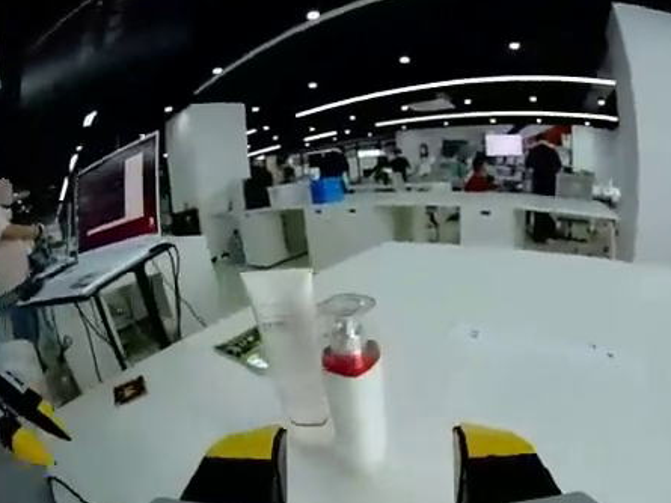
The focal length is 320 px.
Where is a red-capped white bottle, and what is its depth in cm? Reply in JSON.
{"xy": [353, 357], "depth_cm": 22.5}
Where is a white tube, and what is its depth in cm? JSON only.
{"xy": [282, 292], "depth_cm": 24.2}
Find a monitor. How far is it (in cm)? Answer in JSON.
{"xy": [118, 190], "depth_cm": 53.9}
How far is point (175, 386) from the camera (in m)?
0.406
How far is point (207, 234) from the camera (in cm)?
413.2
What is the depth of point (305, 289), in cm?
23.4
